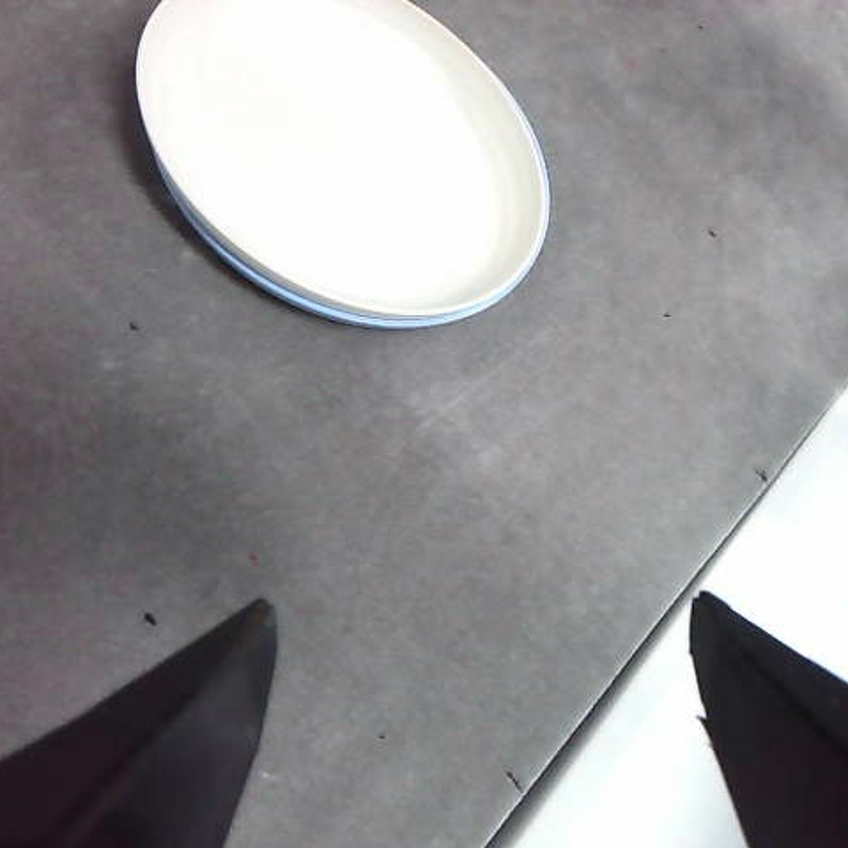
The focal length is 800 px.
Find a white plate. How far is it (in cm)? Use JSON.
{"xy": [342, 153], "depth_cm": 41.5}
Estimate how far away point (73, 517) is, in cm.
30.2
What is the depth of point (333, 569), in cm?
33.6
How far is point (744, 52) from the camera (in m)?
0.602
